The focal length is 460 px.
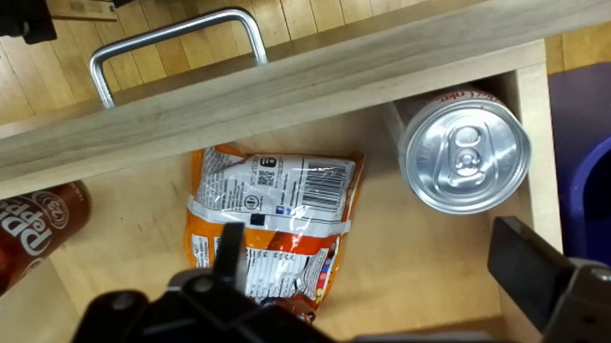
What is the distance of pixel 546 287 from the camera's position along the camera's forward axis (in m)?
0.13

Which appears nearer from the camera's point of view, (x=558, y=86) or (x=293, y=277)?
(x=293, y=277)

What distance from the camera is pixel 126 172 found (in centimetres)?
33.5

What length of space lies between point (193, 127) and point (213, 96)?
1.8 cm

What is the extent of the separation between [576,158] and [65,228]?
1.735ft

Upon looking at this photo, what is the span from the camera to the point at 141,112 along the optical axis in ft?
0.68

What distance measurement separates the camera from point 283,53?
22.0cm

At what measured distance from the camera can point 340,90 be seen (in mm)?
202

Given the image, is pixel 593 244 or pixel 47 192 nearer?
pixel 47 192

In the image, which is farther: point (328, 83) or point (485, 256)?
point (485, 256)

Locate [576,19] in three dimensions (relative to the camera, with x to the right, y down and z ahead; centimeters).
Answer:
(10.4, -5.9, 18.4)

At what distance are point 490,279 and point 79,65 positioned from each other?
38.90 inches

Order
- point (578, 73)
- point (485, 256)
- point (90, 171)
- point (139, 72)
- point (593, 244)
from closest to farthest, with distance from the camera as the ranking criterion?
point (90, 171) → point (485, 256) → point (593, 244) → point (578, 73) → point (139, 72)

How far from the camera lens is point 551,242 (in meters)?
0.23

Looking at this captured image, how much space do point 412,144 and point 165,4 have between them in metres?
0.90

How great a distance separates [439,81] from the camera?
0.21 m

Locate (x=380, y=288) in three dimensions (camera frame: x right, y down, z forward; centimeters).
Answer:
(5.8, 9.1, 35.4)

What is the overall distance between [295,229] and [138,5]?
848mm

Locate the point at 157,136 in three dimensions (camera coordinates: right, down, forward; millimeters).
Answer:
(-70, -16, 212)

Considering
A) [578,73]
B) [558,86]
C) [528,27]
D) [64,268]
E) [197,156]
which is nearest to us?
[528,27]

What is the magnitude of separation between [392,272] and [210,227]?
14.4cm

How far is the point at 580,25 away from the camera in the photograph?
7.27 inches

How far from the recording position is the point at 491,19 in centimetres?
18.5
